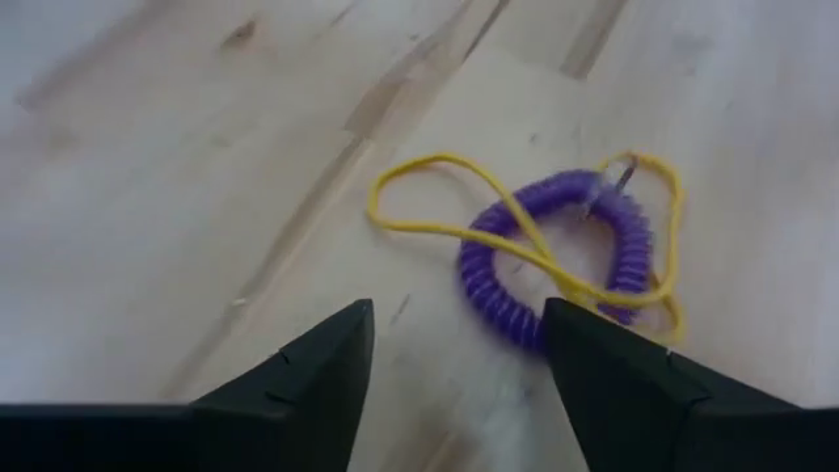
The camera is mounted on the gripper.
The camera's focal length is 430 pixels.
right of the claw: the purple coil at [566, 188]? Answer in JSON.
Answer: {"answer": true}
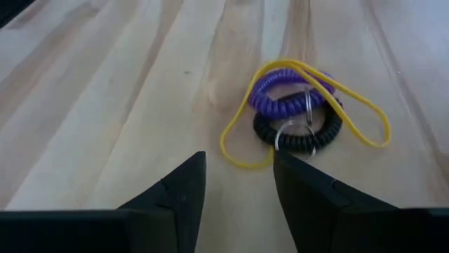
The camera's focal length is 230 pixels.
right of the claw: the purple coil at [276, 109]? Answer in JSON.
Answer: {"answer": true}
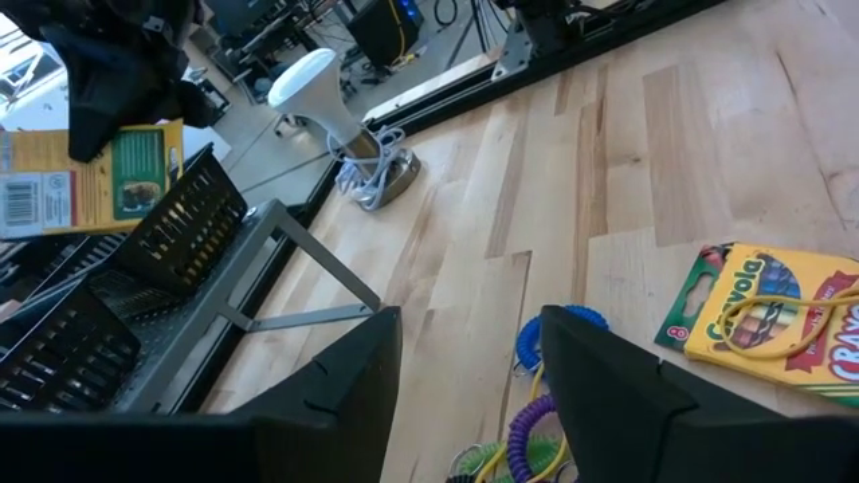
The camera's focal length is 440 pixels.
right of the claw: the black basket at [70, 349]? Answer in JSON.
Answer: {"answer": false}
